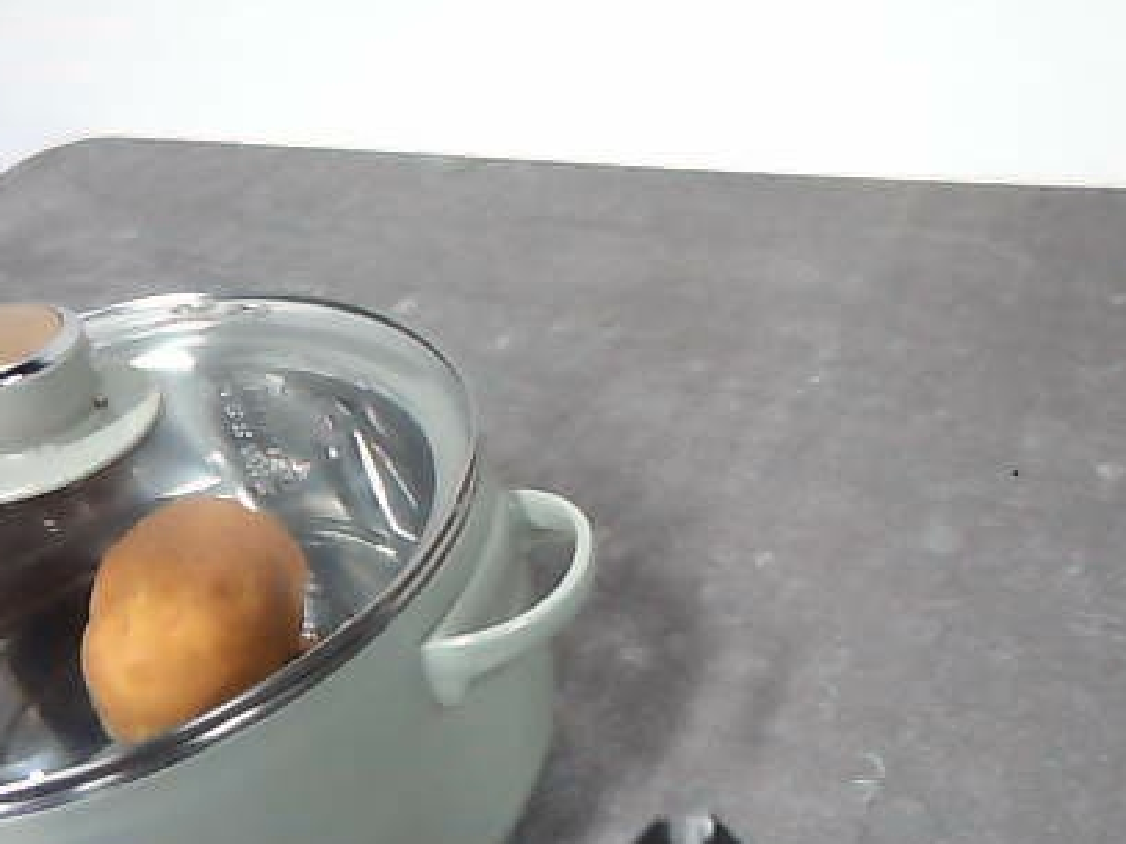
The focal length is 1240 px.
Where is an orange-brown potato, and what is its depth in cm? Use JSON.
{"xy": [195, 615], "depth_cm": 38.2}
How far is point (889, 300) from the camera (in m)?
0.68
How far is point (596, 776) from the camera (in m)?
0.45
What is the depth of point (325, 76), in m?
0.89
